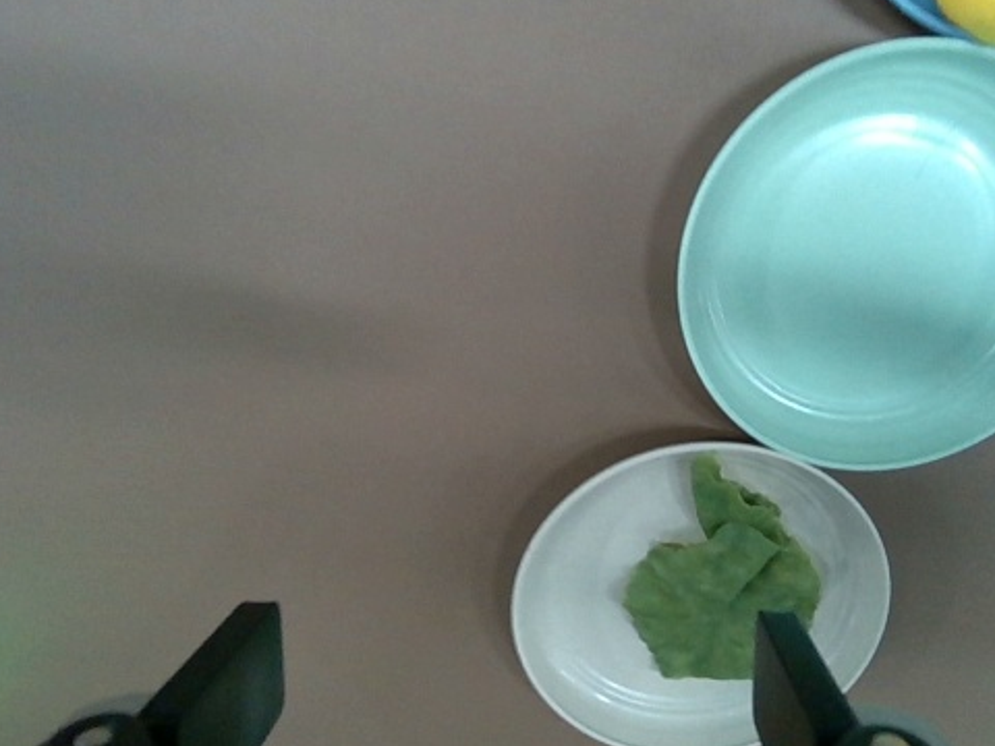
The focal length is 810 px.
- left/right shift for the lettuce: 8.2 cm to the right
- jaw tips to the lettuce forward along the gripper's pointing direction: 24.2 cm
